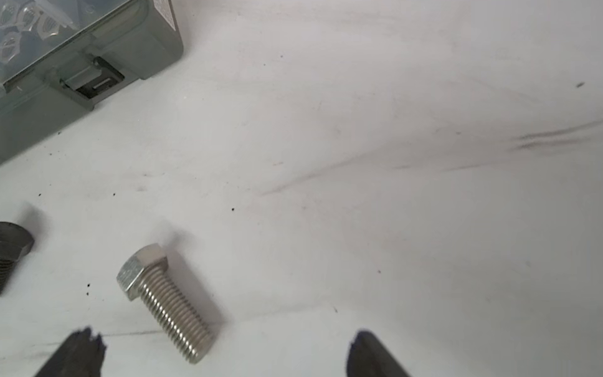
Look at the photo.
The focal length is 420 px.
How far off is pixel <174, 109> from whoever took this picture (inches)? 8.9 inches
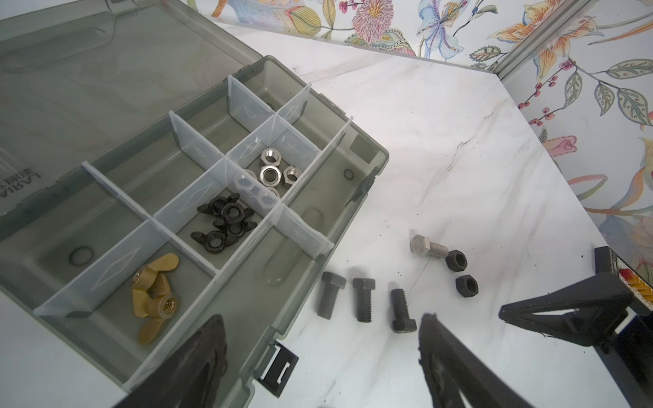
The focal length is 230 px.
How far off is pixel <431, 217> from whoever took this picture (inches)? 13.4 inches
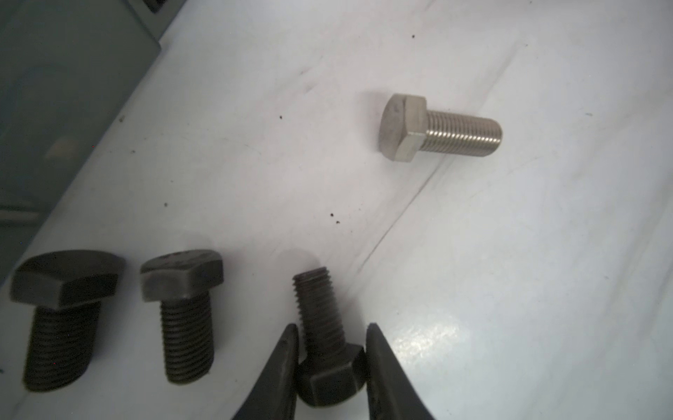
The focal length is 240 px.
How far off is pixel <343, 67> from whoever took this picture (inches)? 4.3 inches
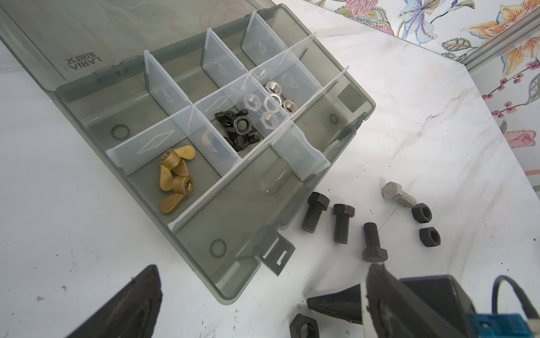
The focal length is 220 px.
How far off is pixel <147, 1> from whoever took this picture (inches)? 10.4 inches
